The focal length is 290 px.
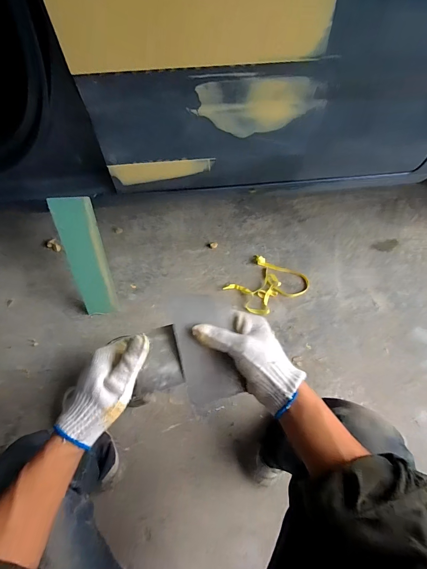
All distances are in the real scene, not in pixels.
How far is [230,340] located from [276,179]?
1.856ft

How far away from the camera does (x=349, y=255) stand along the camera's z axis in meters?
1.138

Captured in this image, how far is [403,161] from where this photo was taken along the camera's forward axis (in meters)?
0.770

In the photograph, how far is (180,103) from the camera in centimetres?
56.8

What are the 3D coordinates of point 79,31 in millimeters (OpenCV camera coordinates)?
(-204, -385, 448)

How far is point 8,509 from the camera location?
0.276 meters

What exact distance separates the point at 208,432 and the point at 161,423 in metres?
0.133

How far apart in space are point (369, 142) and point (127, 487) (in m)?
1.040

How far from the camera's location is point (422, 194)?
1.273 meters

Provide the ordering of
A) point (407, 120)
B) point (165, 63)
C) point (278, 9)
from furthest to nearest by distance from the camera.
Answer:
point (407, 120)
point (165, 63)
point (278, 9)

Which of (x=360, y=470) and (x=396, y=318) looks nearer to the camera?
(x=360, y=470)

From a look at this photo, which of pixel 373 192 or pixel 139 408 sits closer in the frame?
pixel 139 408

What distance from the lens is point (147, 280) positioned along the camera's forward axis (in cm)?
109.6

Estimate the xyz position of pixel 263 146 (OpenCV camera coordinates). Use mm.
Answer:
(116, -318, 681)

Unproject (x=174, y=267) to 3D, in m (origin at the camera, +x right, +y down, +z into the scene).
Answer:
(-0.153, -0.064, 1.144)

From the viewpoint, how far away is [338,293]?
1.066m

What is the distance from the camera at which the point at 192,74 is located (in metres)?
0.518

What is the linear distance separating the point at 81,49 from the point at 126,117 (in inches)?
4.93

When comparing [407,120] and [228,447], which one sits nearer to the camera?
[407,120]

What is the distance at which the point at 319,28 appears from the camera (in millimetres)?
472

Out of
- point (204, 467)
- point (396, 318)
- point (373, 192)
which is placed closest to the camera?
point (204, 467)

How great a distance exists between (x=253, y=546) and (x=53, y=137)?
104.3 cm

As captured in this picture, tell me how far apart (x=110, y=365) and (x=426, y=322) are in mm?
1080
